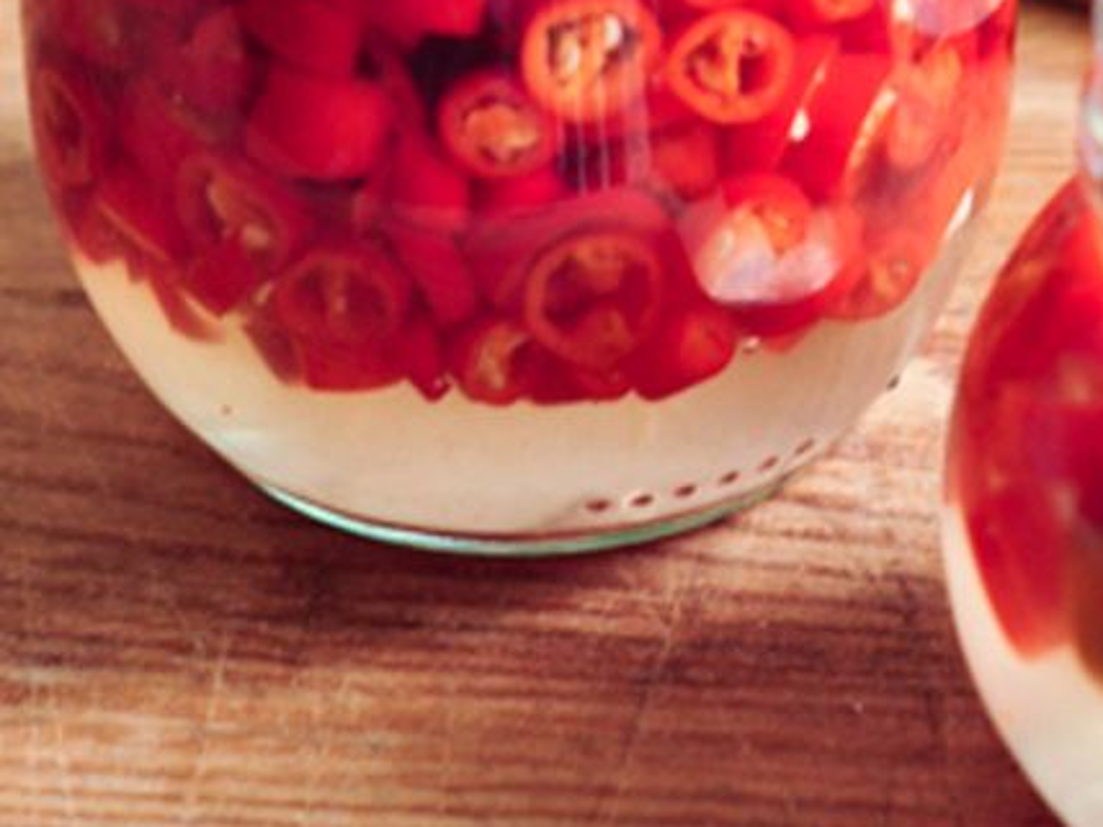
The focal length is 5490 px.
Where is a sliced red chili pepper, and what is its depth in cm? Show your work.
Location: (769, 248)
Edges: (681, 228), (854, 269)
Size in the image = sqrt((854 - 681)**2 + (269 - 228)**2) = 178 px
Actual size ~ 1.2 cm
Distance = focal length * actual size / size in the image = 5490 * 1.2 / 178 = 37.0 cm
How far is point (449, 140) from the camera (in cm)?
36.3
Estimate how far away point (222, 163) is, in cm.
36.8
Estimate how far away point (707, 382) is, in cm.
37.4
